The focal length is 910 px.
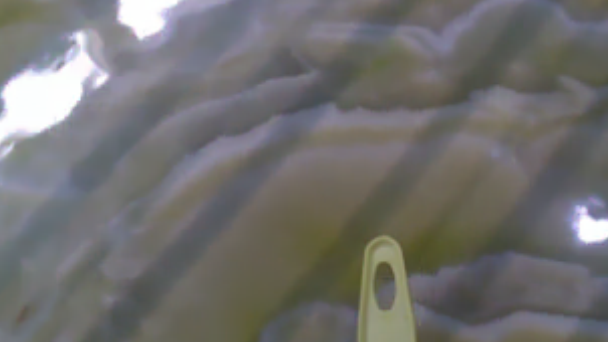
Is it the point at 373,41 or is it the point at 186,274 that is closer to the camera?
the point at 186,274

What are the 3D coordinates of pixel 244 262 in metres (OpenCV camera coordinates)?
(-0.019, 0.030, 0.296)

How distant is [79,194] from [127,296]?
38 mm

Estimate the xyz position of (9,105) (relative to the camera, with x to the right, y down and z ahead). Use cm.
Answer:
(-9.6, -2.1, 31.5)

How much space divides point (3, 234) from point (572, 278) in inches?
7.21

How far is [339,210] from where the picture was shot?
30.0 centimetres

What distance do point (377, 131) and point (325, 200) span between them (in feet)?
0.098

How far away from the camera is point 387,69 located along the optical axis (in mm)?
315

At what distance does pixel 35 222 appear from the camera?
0.989 feet

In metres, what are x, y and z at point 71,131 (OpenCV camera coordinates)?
(-0.076, -0.013, 0.311)

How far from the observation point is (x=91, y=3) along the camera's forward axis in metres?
0.326

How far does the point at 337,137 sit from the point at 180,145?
5.2 centimetres

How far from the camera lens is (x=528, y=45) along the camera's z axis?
31.6cm

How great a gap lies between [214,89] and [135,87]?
0.026 meters

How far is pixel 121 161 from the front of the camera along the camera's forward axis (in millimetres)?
307

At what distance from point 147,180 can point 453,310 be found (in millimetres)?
109

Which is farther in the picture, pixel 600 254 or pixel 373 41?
pixel 373 41

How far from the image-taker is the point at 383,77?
0.314 metres

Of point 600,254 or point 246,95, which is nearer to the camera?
point 600,254

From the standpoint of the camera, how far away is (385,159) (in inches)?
12.00

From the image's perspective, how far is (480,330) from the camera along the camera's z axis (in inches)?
11.27
